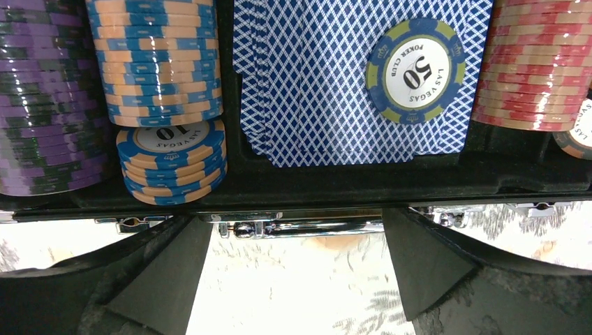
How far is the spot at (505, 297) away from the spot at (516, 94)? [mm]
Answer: I get 80 millimetres.
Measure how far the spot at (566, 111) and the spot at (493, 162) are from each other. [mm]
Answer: My estimate is 30 millimetres.
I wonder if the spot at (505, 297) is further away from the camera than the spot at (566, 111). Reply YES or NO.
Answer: NO.
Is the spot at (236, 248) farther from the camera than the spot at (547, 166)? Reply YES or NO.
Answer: YES.
